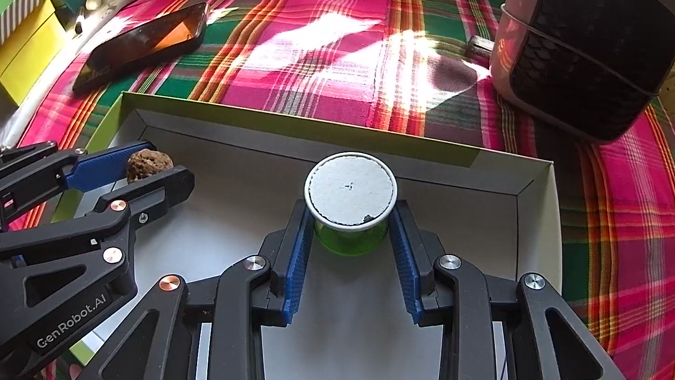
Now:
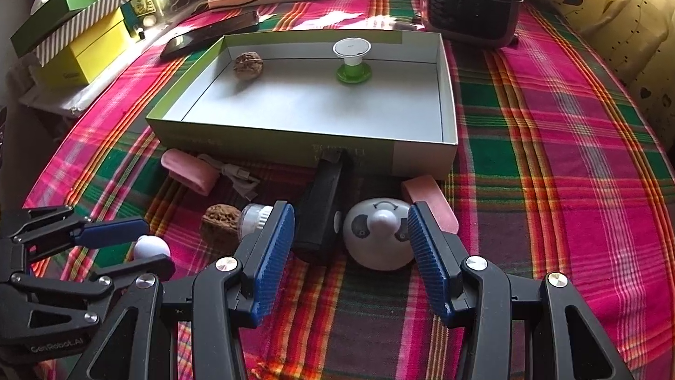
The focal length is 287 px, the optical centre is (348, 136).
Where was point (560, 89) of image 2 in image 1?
[653, 230]
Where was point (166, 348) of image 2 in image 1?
on the gripper
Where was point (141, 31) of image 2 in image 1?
[79, 21]
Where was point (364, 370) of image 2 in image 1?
out of view
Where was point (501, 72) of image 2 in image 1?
[600, 207]
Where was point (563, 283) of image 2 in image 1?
on the gripper
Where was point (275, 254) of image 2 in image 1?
on the gripper
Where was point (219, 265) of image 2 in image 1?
on the gripper
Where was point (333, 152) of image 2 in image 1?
out of view
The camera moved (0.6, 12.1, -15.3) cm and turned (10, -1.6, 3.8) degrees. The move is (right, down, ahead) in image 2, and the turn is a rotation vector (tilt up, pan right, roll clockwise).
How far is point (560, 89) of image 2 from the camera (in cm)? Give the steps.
In image 1: (653, 230)
Lens distortion: too large to triangulate
Estimated depth ≈ 24.2 cm
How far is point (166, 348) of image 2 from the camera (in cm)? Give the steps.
In image 1: it moves with the camera, so can't triangulate
Estimated depth ≈ 4.9 cm
